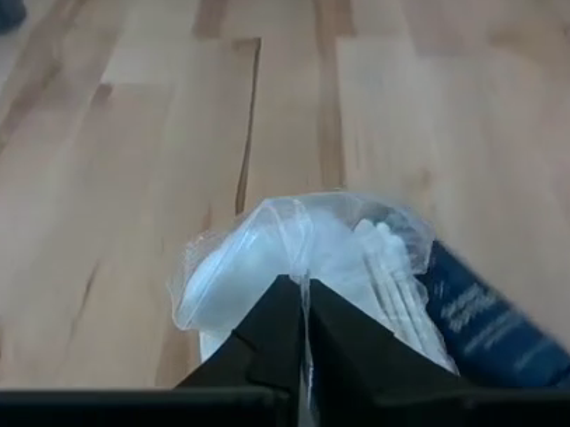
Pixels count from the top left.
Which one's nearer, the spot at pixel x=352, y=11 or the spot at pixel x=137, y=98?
spot at pixel x=137, y=98
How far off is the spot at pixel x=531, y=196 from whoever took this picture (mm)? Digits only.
195
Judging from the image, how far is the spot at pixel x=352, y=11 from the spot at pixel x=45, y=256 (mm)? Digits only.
228
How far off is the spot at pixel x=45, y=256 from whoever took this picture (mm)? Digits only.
175
